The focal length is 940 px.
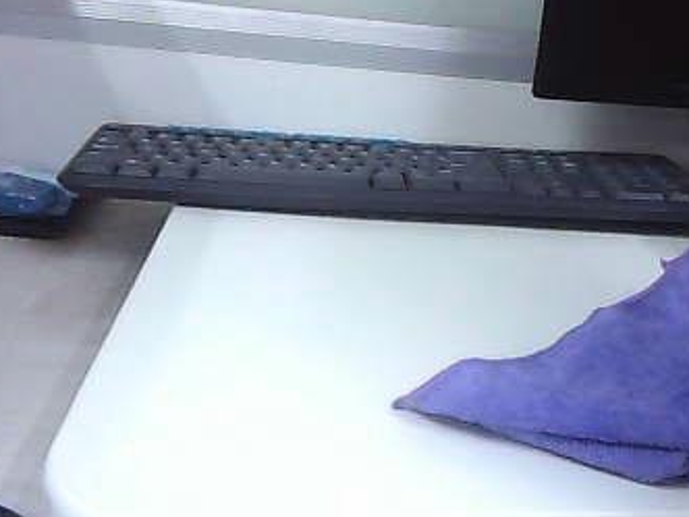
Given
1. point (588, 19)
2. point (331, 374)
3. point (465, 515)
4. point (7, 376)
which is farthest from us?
point (588, 19)

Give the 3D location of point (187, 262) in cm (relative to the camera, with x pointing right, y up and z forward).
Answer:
(-8.9, -0.3, 54.6)

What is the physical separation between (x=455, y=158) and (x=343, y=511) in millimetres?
406

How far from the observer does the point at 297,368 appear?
438 mm

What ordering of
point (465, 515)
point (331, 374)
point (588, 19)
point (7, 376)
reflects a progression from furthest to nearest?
point (588, 19) > point (7, 376) > point (331, 374) > point (465, 515)

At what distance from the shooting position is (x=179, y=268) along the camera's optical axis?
0.536 metres

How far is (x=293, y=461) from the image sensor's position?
0.367 meters

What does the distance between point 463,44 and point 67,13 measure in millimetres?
297

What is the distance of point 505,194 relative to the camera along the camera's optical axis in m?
0.632

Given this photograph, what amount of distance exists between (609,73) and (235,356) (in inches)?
13.78

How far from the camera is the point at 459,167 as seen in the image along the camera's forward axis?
68.0 cm

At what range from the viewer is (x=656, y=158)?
731 millimetres

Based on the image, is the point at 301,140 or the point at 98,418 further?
the point at 301,140

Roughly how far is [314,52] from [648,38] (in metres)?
0.251

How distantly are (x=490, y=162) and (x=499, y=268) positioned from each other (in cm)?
15.2

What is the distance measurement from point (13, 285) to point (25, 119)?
18.7cm

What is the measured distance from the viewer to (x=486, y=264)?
0.570 m

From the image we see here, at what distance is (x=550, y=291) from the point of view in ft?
1.766

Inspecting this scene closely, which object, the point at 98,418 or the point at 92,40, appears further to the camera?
the point at 92,40

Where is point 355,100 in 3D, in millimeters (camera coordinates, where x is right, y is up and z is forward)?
(10, 123, 752)

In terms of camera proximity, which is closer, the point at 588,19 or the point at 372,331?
the point at 372,331

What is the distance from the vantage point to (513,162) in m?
0.697

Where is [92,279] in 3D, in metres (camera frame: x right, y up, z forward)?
(-0.168, -0.015, 0.647)
